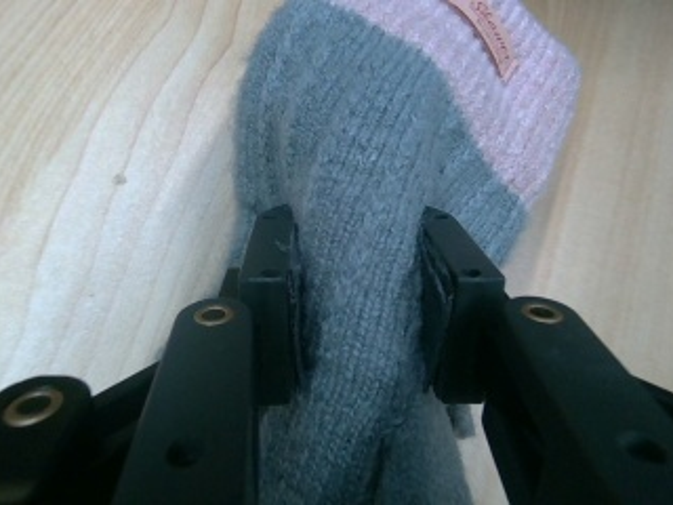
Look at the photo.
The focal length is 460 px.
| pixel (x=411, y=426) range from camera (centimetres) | 8.3 |
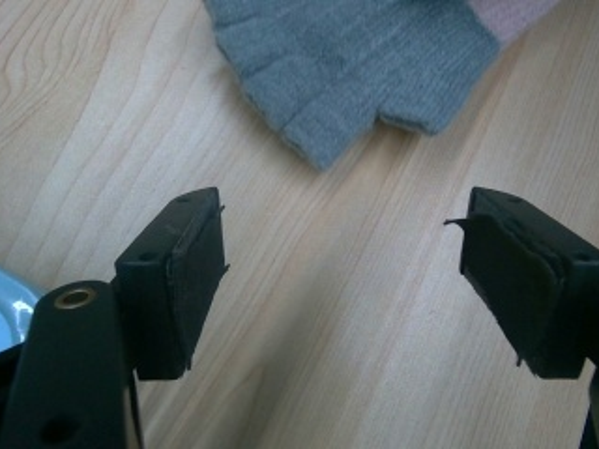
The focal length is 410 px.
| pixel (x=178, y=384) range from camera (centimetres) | 14.8 |
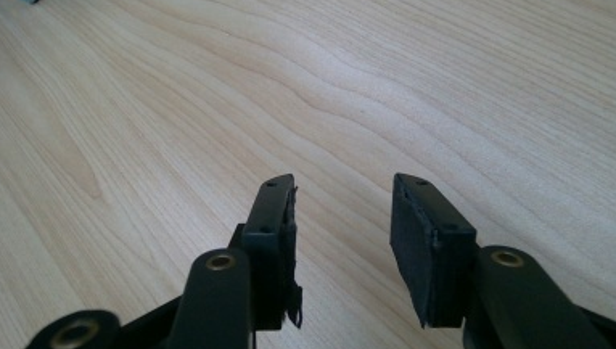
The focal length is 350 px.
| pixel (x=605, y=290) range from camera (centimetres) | 12.0 |
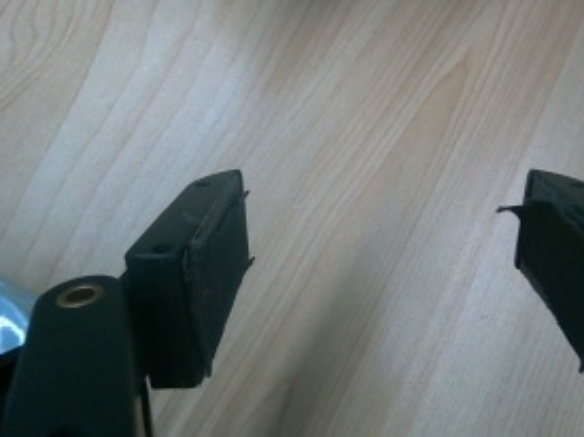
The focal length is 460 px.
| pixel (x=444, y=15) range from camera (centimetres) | 19.2 |
